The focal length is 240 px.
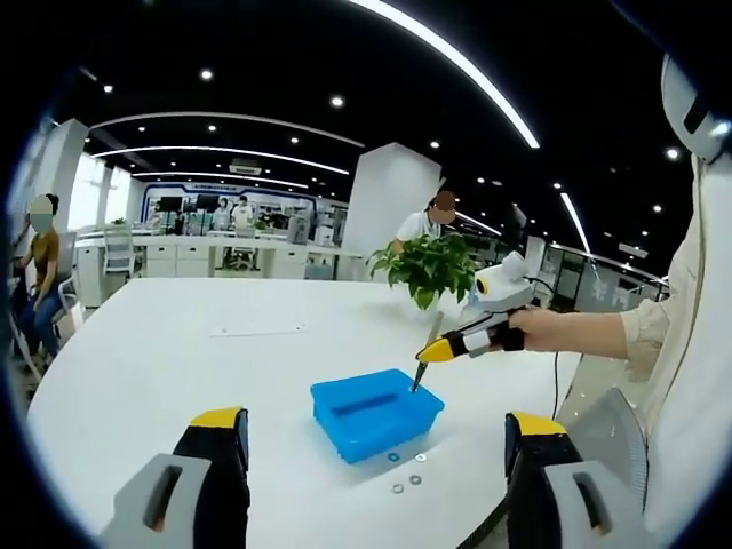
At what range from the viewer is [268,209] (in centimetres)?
479.7

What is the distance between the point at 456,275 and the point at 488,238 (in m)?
4.565

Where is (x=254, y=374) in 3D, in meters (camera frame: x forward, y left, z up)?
(0.379, 0.225, -0.142)

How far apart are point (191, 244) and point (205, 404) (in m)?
2.327

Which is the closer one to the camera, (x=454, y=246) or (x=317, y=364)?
(x=317, y=364)

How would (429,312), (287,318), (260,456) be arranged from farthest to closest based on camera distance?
(429,312) > (287,318) > (260,456)

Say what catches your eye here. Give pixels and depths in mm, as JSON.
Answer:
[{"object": "container", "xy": [373, 414], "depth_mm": 349}]

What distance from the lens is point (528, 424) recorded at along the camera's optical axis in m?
0.082

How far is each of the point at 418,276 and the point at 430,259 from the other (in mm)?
73

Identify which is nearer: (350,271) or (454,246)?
(454,246)

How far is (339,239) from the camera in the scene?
5004 mm

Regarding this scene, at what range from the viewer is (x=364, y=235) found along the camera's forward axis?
3.274m

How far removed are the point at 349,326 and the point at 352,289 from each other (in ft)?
1.480

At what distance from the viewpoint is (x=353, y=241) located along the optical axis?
3.503 meters

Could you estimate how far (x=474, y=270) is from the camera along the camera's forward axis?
0.815m

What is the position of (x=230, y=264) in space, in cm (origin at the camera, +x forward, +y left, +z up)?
(394.3, 282.3, 59.5)

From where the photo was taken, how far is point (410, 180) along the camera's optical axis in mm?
3055

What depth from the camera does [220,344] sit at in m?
0.435
